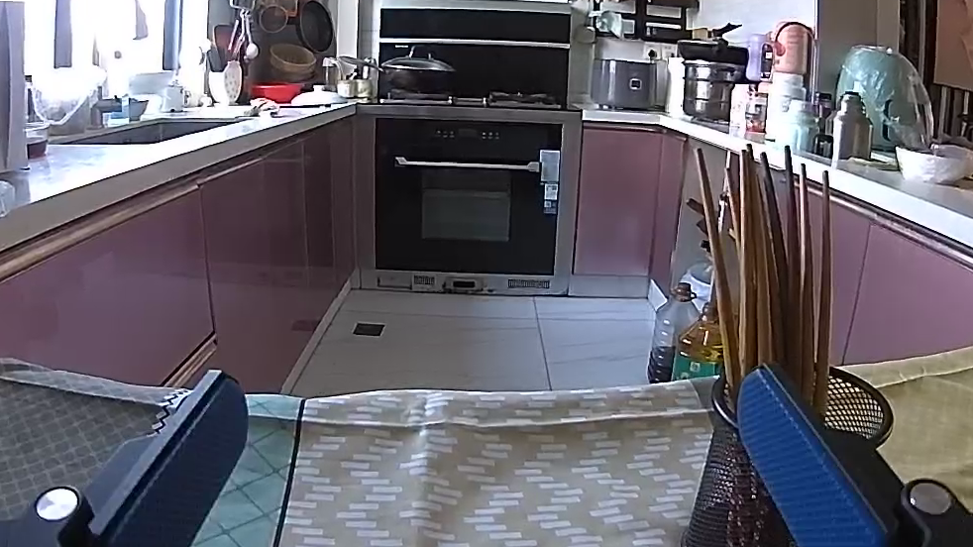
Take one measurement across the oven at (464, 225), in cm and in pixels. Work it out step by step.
Real size ≈ 75.7 cm
Edges: (462, 292), (469, 107)
Apparent size = √((469 − 462)² + (292 − 107)²) = 185 px
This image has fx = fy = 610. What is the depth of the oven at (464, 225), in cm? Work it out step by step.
Depth = focal length × real size ÷ apparent size = 610 × 75.7 ÷ 185 = 249.6 cm
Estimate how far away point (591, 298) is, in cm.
249.9
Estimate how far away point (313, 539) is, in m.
0.26
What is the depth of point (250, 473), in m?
0.31
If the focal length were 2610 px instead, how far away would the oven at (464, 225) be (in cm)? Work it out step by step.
Depth = focal length × real size ÷ apparent size = 2610 × 75.7 ÷ 185 = 1068.0 cm
